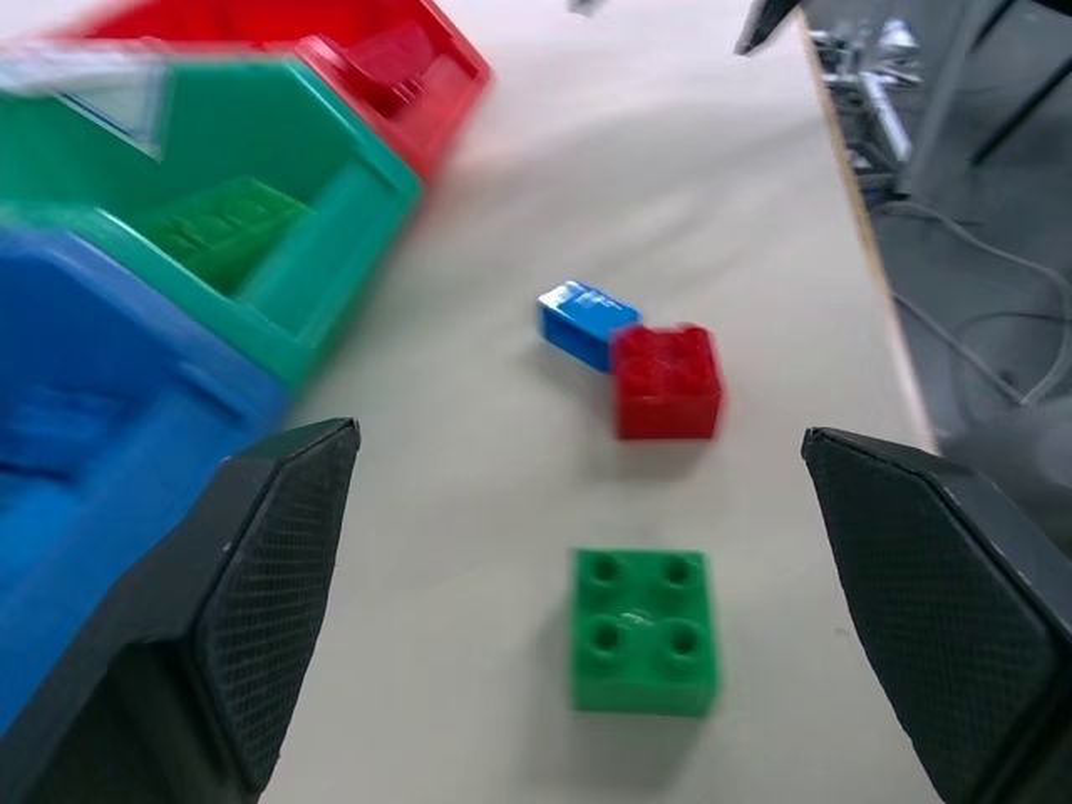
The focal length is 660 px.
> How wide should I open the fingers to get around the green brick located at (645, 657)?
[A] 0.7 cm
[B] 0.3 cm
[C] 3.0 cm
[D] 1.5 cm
C
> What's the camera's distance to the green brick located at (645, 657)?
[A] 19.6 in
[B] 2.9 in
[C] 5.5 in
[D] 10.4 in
C
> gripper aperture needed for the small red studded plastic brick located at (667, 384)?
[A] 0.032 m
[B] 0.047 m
A
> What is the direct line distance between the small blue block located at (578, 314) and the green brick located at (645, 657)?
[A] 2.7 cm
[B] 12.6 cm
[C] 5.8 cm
B
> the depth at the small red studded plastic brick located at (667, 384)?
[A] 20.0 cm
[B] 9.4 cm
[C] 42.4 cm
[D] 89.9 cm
A
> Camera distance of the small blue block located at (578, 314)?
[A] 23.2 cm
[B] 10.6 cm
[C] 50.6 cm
A
